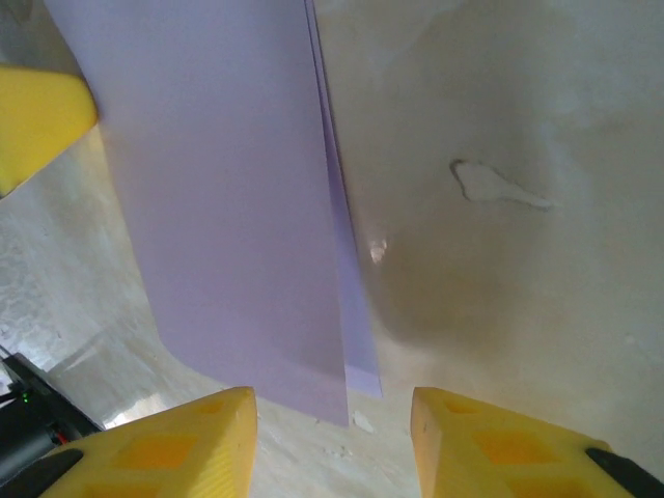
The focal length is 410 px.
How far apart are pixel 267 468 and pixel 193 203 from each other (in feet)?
0.374

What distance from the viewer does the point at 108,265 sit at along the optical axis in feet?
0.597

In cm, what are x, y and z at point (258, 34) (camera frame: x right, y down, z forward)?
(-1.5, -4.6, 8.5)

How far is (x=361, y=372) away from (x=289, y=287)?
0.030 m

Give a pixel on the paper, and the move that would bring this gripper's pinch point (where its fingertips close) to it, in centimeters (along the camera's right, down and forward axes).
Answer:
(229, 187), offset (-2.8, -5.3, 1.6)

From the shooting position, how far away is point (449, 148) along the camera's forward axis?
0.071 meters

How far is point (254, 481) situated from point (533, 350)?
15.4cm

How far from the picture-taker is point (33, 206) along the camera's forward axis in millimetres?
211

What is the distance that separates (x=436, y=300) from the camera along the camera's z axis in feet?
0.279

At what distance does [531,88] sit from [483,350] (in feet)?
0.163

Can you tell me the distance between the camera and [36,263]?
0.250 metres

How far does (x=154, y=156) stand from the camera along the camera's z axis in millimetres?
125

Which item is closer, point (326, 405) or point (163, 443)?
point (163, 443)

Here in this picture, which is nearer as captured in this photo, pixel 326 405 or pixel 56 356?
pixel 326 405

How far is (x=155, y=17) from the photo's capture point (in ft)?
0.331

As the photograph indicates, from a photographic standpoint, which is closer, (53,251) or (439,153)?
(439,153)

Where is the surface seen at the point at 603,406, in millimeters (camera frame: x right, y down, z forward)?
(49, 27, 72)

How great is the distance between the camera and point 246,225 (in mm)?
112
